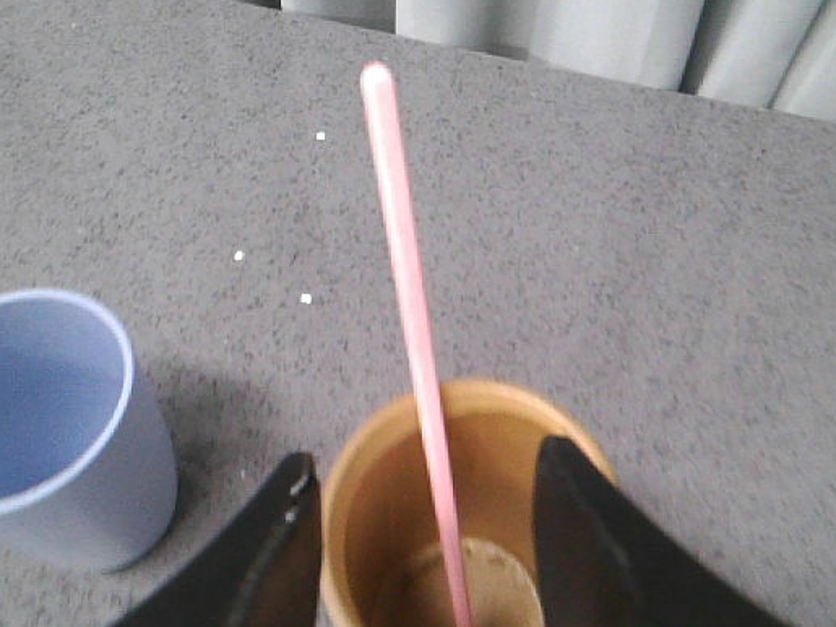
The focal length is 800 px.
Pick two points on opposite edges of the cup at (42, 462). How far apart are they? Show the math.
Actual size ≈ 9.2 cm
Edge pixels: (42, 289), (42, 559)
Apparent size = 559 - 289 = 270 px
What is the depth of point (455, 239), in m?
0.426
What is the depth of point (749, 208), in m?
0.436
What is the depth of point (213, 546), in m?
0.086
